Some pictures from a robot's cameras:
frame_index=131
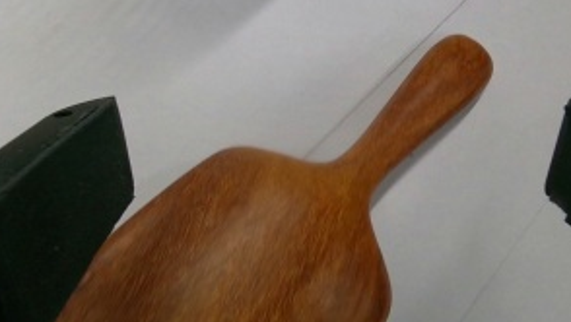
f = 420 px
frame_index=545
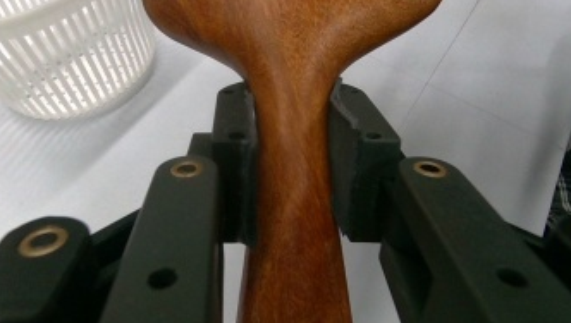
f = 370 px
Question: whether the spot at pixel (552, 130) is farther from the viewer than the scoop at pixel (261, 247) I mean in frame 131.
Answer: yes

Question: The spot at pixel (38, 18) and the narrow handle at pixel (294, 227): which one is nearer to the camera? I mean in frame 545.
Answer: the narrow handle at pixel (294, 227)

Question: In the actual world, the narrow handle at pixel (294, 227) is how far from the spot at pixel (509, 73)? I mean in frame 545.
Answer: 31.7 cm

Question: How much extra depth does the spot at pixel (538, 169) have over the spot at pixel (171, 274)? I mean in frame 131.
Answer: 6.6 cm

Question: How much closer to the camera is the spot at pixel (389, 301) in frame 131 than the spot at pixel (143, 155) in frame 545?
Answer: 11.3 cm

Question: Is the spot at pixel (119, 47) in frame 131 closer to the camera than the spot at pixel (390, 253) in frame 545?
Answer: no

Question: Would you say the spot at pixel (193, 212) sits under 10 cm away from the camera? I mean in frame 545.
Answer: yes

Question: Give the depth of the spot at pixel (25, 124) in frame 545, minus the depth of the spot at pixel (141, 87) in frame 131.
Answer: 7.0 cm

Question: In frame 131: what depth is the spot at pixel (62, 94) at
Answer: 18.2 cm

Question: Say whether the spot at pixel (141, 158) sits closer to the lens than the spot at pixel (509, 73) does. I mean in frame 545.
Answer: yes

